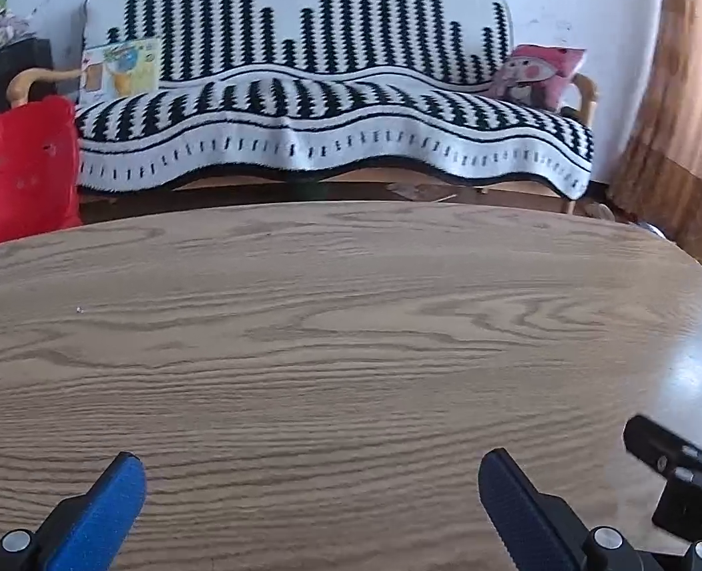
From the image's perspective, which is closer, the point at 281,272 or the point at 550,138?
the point at 281,272

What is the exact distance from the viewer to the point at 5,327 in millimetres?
241

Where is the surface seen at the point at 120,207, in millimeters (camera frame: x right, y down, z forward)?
(-576, -216, 915)

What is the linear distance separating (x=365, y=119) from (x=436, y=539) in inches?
36.08

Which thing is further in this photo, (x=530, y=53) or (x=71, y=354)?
(x=530, y=53)

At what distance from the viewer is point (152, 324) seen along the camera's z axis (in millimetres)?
260

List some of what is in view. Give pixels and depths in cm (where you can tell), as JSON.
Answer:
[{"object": "red plastic chair", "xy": [23, 173], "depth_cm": 71.2}, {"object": "black-and-white striped blanket", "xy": [326, 99], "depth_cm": 92.0}, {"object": "brown curtain", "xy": [700, 79]}, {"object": "bare wooden table", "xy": [279, 333], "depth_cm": 26.3}]

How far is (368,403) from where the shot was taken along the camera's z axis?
8.73 inches

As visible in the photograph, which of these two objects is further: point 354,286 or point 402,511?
point 354,286

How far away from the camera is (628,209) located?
75.31 inches

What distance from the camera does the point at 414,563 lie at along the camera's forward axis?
0.484 feet

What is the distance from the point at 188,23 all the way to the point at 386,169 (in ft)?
2.968

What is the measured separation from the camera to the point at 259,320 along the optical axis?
27.3cm

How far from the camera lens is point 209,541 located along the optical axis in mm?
146

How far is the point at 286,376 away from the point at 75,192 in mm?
833

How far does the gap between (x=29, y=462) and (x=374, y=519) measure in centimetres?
18.8

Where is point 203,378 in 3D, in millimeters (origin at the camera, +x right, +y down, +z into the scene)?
(-87, 53, 225)

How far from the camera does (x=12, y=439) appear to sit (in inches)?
6.52
